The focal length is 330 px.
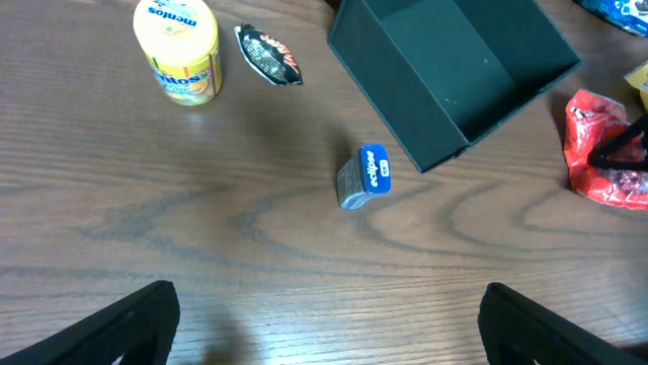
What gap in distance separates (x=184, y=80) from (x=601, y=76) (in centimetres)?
55.5

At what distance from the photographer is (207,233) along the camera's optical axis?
0.287 m

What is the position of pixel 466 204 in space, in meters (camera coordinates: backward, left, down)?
(-0.359, -0.153, 0.023)

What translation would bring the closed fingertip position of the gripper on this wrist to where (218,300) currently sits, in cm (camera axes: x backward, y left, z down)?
(-18.2, 9.1, 6.6)

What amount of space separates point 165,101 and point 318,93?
14.9cm

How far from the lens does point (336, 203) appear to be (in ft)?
1.060

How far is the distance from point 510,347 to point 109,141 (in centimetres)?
32.1

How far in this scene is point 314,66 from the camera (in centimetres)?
35.4

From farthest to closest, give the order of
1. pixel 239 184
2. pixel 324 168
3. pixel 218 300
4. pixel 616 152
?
pixel 616 152 → pixel 324 168 → pixel 239 184 → pixel 218 300

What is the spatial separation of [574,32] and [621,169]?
0.241 meters

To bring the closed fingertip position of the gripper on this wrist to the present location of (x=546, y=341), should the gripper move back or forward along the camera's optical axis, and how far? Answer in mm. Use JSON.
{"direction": "back", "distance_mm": 30}

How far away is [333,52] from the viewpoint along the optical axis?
0.364 meters

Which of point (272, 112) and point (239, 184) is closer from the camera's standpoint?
point (239, 184)

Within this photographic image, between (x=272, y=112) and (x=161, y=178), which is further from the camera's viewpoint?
(x=272, y=112)

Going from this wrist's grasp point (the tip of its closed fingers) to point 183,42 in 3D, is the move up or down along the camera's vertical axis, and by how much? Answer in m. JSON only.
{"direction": "up", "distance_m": 0.133}

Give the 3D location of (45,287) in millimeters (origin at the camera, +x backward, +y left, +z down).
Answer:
(-250, 216, 80)

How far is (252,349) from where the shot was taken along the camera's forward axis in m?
0.275

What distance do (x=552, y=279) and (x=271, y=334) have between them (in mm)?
312

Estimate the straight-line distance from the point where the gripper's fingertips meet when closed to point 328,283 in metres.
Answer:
0.216

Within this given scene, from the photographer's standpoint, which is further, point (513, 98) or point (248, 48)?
point (513, 98)

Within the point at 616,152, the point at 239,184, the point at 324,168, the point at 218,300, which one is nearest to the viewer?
the point at 218,300

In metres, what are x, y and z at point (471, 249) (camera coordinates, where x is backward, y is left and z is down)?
(-0.347, -0.154, 0.071)

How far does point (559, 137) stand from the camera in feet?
1.376

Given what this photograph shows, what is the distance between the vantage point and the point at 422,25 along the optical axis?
0.402 m

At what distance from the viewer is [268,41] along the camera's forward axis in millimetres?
325

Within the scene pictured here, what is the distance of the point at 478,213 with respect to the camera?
0.360m

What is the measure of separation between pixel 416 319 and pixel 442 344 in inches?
1.39
